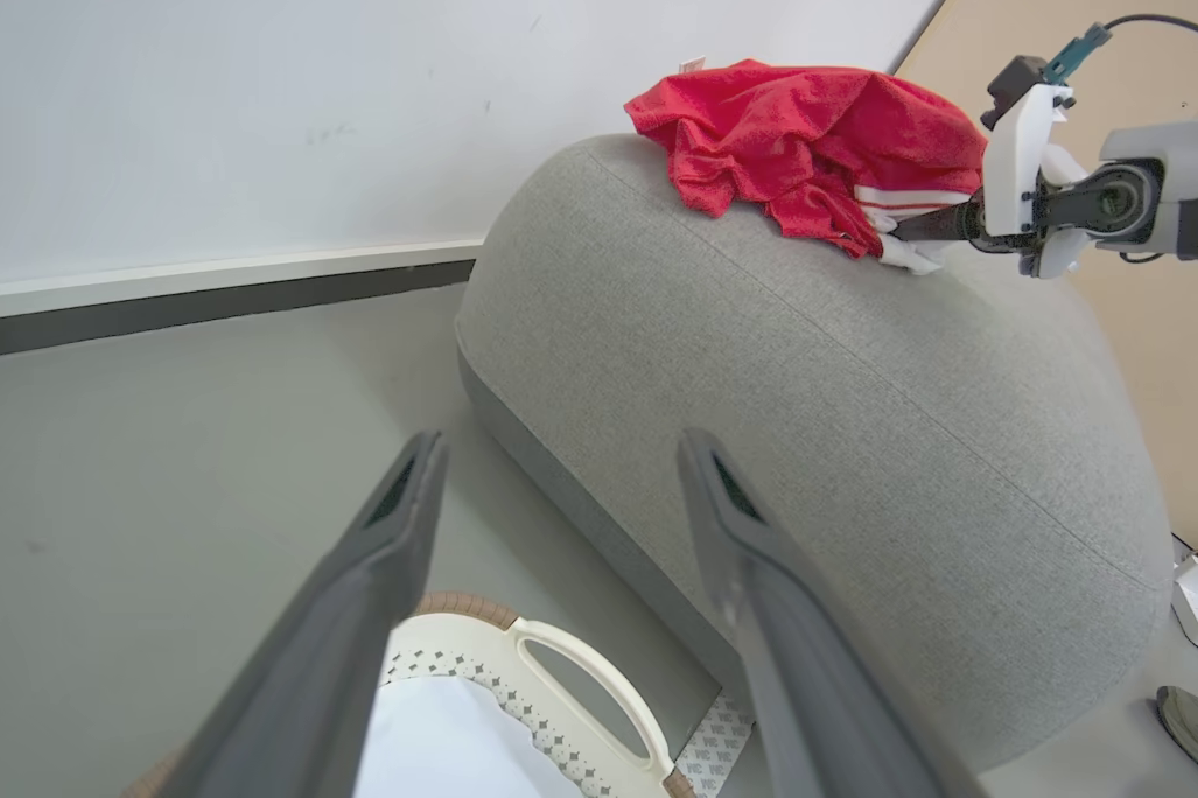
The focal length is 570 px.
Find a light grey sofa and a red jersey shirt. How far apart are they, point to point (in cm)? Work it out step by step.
Light grey sofa: at (793, 390), depth ≈ 37.2 cm
Red jersey shirt: at (805, 133), depth ≈ 39.4 cm
Difference in the image plane ≈ 18.1 cm
Depth difference = 39.4 - 37.2 = 2.2 cm
Total distance = √(difference in the image plane² + depth difference²) = √(18.1² + 2.2²) = 18.2 cm
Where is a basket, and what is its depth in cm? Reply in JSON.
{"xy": [512, 646], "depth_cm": 33.0}
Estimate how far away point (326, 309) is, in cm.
69.3
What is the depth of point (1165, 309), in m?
1.228
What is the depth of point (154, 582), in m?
0.395
